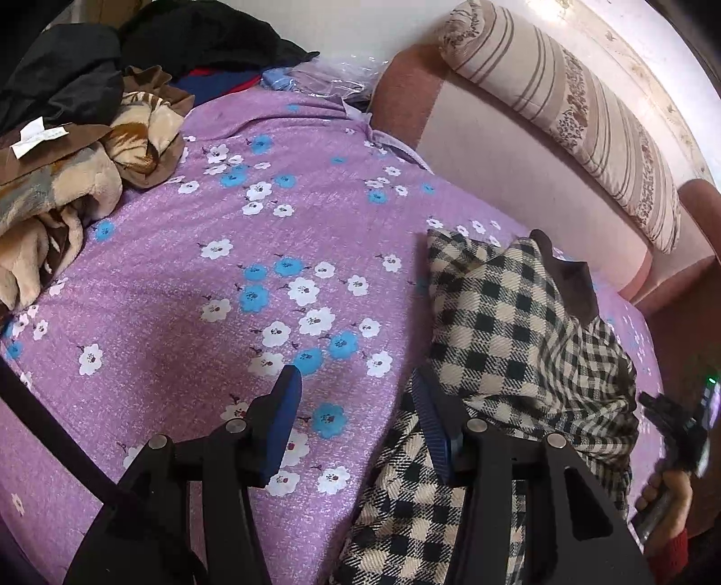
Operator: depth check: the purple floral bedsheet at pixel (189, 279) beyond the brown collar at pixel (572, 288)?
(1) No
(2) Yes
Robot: 1
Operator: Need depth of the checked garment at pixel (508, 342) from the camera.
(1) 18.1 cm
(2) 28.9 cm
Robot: 1
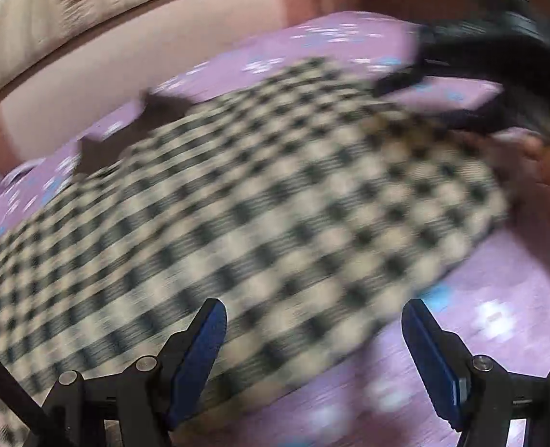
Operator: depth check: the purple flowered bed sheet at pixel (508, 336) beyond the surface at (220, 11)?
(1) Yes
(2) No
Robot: 2
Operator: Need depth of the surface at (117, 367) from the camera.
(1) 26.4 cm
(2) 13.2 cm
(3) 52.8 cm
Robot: 2
